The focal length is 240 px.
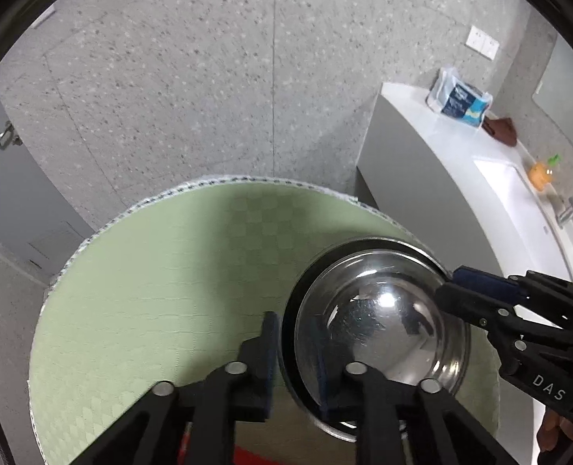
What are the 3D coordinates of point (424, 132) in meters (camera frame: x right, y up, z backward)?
(0.422, 0.323, -0.626)

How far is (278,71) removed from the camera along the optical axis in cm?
66.7

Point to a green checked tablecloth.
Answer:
(165, 299)

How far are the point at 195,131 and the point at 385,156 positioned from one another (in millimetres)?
703

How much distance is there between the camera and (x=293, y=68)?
666 millimetres

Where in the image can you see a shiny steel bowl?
[382,330]

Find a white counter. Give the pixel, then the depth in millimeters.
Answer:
(429,173), 618 millimeters

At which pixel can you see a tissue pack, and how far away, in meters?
(459, 98), 0.653 meters

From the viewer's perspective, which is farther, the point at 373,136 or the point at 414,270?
the point at 373,136

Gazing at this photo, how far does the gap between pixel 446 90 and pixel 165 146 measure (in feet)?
3.54

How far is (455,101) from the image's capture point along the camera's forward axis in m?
0.67

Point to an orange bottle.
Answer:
(542, 173)

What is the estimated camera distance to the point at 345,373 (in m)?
0.07

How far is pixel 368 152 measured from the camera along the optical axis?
97.0 centimetres

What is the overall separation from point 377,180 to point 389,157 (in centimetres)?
13.4

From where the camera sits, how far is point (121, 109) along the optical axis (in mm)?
600

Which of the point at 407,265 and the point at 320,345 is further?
the point at 407,265

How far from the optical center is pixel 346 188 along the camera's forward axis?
1244 millimetres

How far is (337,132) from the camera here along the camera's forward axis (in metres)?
0.93

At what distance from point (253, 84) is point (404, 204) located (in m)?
0.65

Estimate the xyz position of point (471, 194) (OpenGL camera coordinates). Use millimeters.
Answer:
(470, 112, -491)

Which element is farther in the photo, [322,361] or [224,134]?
[224,134]
